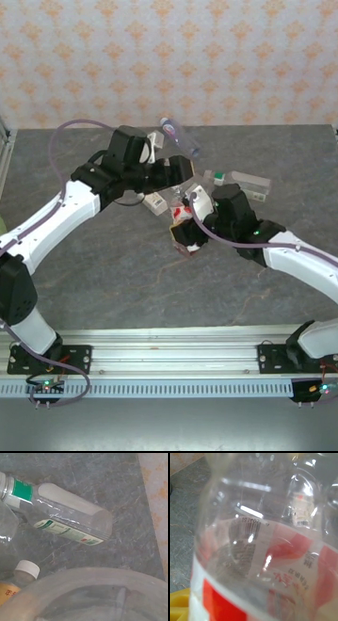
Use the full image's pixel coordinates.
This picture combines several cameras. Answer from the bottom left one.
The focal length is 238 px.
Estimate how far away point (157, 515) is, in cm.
69.1
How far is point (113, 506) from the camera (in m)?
0.53
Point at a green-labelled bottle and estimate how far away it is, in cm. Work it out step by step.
Location: (55, 512)
Edges: (40, 528), (55, 484)
Size in pixels = √((55 − 40)² + (528 − 484)²) = 46 px
True size ≈ 6.5 cm
Depth = focal length × true size ÷ size in pixels = 238 × 6.5 ÷ 46 = 33.6 cm
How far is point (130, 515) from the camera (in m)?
0.57
